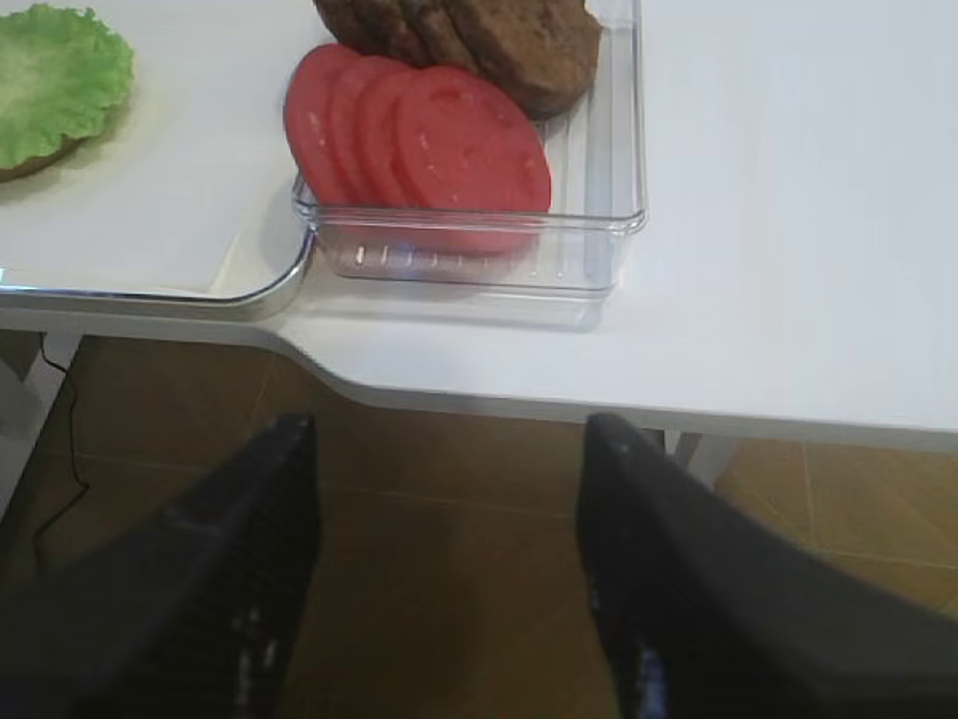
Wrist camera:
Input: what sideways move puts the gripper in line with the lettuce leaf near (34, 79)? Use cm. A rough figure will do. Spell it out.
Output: twenty centimetres to the left
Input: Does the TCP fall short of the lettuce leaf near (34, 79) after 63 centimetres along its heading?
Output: no
